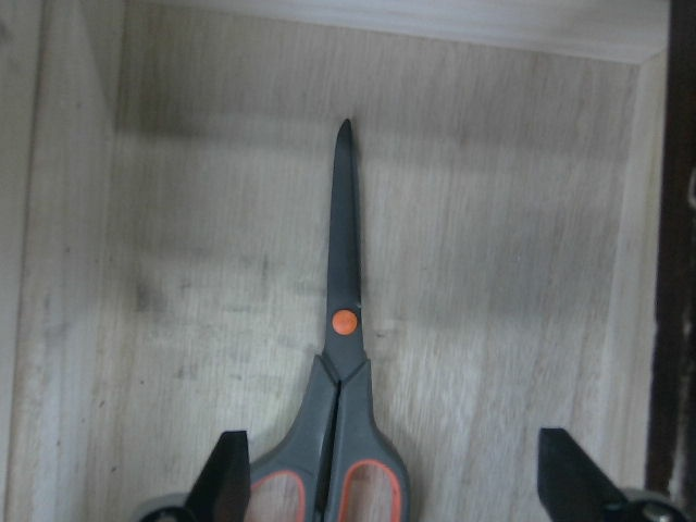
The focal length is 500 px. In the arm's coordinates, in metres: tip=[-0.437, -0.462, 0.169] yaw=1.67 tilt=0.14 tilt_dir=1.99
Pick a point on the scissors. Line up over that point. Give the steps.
Scissors: at (345, 326)
Spot straight below the gripper: (368, 400)
Offset right in the picture ~ -0.009 m
Offset up in the picture ~ 0.029 m
Picture right, in the arm's axes = (cos(yaw), sin(yaw)) = (cos(1.67), sin(1.67)) = (-0.099, 0.995)
Picture up, in the arm's axes = (-sin(yaw), cos(yaw)) = (-0.995, -0.099)
Move = offset right * picture right + offset up * picture up = -0.009 * (-0.099, 0.995) + 0.029 * (-0.995, -0.099) = (-0.028, -0.012) m
Goal = tip + move = (-0.437, -0.462) + (-0.028, -0.012) = (-0.465, -0.474) m
Distance to move = sqrt((-0.028)**2 + (-0.012)**2) = 0.030 m
Already lined up (within 0.02 m)? 0.030 >= 0.02, so no
